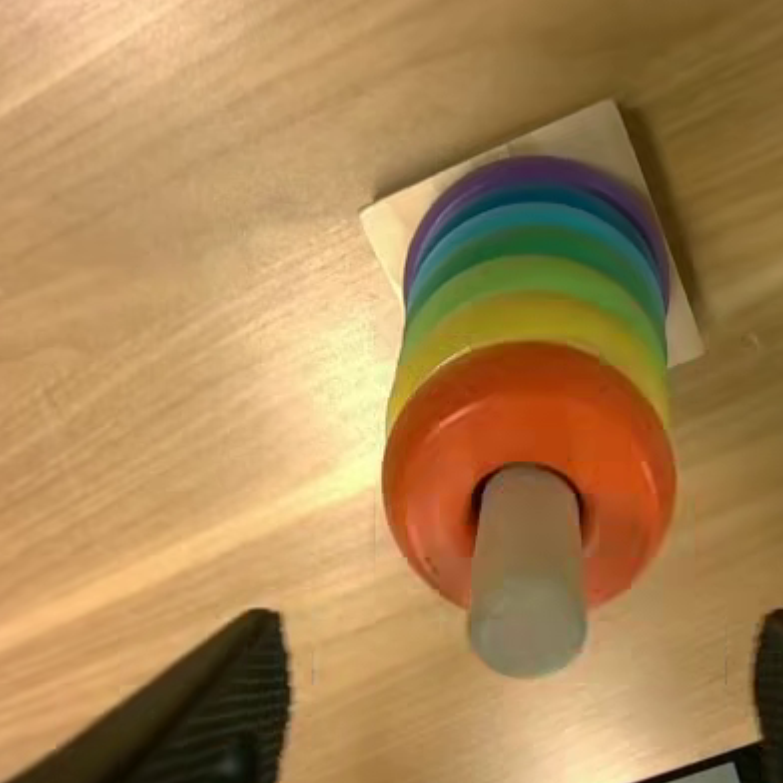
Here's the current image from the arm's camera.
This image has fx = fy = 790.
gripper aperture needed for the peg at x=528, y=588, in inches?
About 0.5in across.

